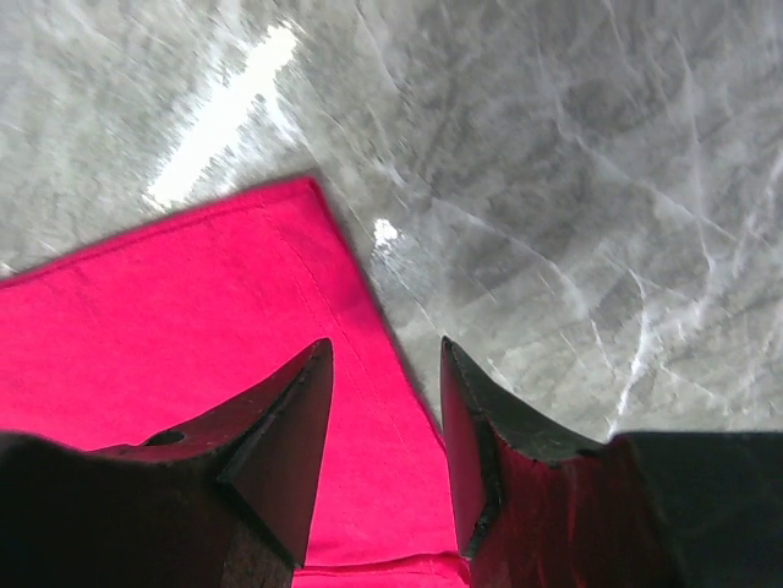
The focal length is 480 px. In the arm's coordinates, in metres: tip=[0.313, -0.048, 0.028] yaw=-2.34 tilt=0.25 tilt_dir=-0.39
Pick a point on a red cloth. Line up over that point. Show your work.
Red cloth: at (142, 330)
Where the gripper would land: (391, 314)
Error right in the picture ≈ -0.092 m
Error up in the picture ≈ -0.013 m
Picture right, in the arm's axes = (cos(yaw), sin(yaw)) = (cos(-2.34), sin(-2.34)) = (-0.696, -0.718)
Picture up, in the arm's axes = (-sin(yaw), cos(yaw)) = (0.718, -0.696)
Move = error right × picture right + error up × picture up = -0.092 × (-0.696, -0.718) + (-0.013) × (0.718, -0.696) = (0.055, 0.075) m
Target = tip + move = (0.313, -0.048) + (0.055, 0.075) = (0.368, 0.027) m
Length of the move = √(0.055² + 0.075²) = 0.093 m
Already lined up (within 0.02 m)? 0.093 ≥ 0.02, so no
